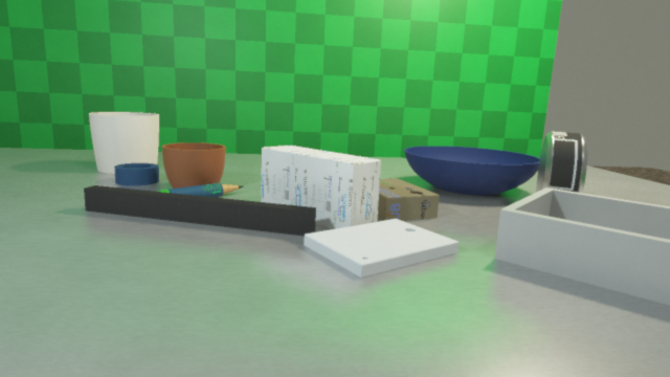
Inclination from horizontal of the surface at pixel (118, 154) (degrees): 85
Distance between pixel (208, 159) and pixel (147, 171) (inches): 3.6
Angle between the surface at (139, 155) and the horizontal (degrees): 85
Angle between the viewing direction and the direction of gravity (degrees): 78
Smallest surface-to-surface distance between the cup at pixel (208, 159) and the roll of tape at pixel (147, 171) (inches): 1.0
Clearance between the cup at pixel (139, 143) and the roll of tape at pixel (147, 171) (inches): 1.2
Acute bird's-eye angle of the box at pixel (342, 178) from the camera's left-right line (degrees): 42
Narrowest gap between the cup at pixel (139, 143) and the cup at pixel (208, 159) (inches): 3.5
